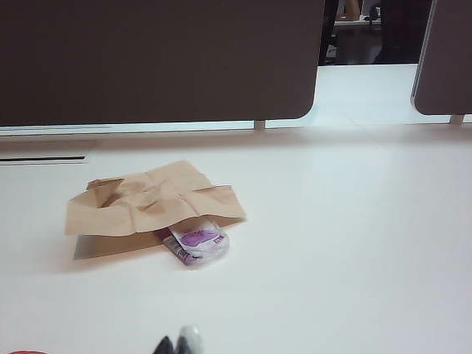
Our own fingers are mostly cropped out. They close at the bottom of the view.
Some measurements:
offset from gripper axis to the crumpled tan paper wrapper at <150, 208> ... left: 6.8 cm, down: 15.4 cm
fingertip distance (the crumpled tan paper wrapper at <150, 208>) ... 34.1 cm
